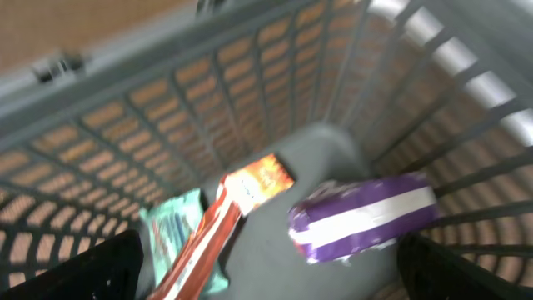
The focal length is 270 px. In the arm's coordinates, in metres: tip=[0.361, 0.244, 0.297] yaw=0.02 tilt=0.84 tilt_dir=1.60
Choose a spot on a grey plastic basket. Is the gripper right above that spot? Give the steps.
Grey plastic basket: at (121, 133)
Where the gripper would land: (268, 256)
Offset right in the image ≈ -0.120 m
Offset up in the image ≈ 0.088 m
Image right, in the arm's axes = (cos(yaw), sin(yaw)) = (cos(0.02), sin(0.02)) = (1.000, 0.020)
Image up, in the arm's axes = (-sin(yaw), cos(yaw)) = (-0.020, 1.000)
Move = offset right · image right + offset up · image up = -0.120 · (1.000, 0.020) + 0.088 · (-0.020, 1.000) = (-0.122, 0.086) m
New position = tip + move = (0.361, 0.244) + (-0.122, 0.086) = (0.239, 0.330) m
Length of the move = √((-0.122)² + 0.086²) = 0.149 m
Lined up (within 0.02 m)? 0.149 ≥ 0.02, so no
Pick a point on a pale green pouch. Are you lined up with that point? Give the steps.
Pale green pouch: at (172, 219)
Where the gripper would land: (268, 256)
Offset right in the image ≈ -0.121 m
Offset up in the image ≈ 0.041 m
Image right, in the arm's axes = (cos(yaw), sin(yaw)) = (cos(0.02), sin(0.02)) = (1.000, 0.020)
Image up, in the arm's axes = (-sin(yaw), cos(yaw)) = (-0.020, 1.000)
Move = offset right · image right + offset up · image up = -0.121 · (1.000, 0.020) + 0.041 · (-0.020, 1.000) = (-0.122, 0.039) m
New position = tip + move = (0.361, 0.244) + (-0.122, 0.039) = (0.239, 0.283) m
Length of the move = √((-0.122)² + 0.039²) = 0.128 m
Lined up (within 0.02 m)? 0.128 ≥ 0.02, so no
